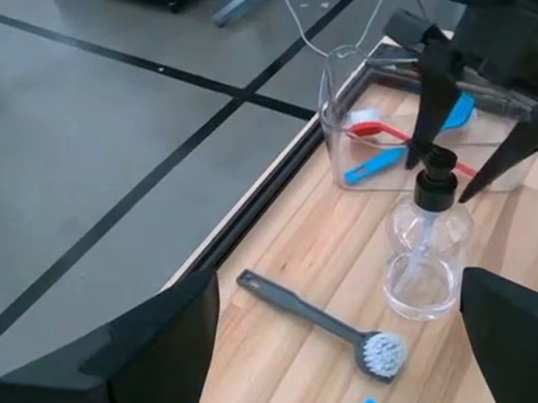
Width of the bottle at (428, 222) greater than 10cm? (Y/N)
N
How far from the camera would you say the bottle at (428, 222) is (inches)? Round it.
Around 14in.
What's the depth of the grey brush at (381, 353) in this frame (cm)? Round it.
Roughly 39cm from the viewpoint.
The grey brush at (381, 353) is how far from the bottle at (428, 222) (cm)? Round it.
Roughly 12cm in a straight line.
